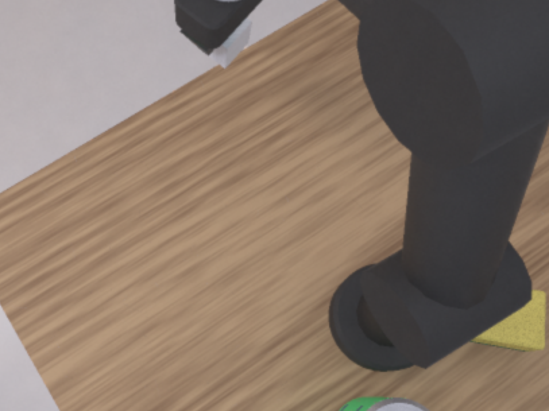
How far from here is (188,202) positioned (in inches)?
24.46

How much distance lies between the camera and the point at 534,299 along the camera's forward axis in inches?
23.08

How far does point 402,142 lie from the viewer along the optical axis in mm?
282

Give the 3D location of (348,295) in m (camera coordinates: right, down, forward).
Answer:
(0.071, 0.088, 0.570)

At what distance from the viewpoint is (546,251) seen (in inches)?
25.16

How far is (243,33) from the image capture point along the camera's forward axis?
571mm

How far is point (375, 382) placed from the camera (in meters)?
0.581

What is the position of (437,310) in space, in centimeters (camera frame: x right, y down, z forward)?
(10.5, 6.9, 38.7)

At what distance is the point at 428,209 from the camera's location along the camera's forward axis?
1.060 feet

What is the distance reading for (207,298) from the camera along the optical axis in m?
0.591

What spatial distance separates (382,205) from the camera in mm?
639
